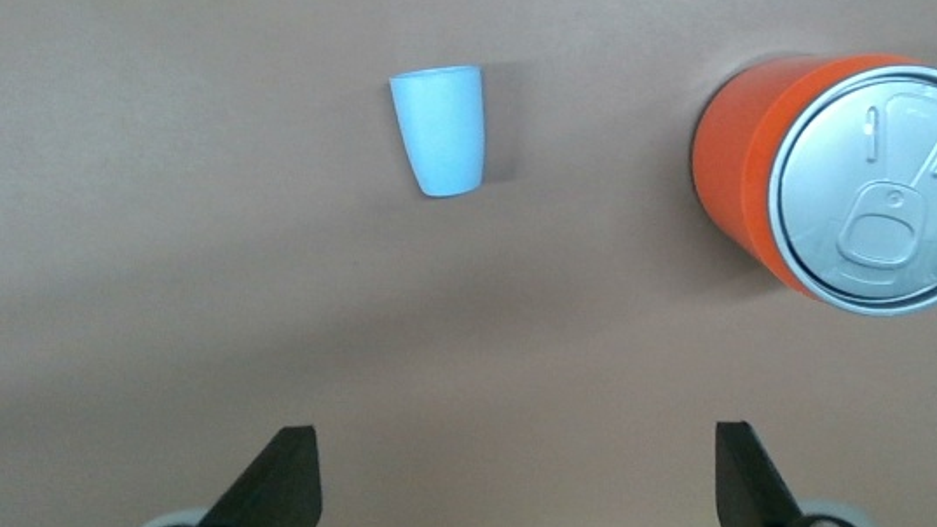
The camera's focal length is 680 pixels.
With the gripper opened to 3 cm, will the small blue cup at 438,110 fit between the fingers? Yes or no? No
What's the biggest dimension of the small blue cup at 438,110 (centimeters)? 10.9 cm
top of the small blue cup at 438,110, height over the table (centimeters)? 6.8 cm
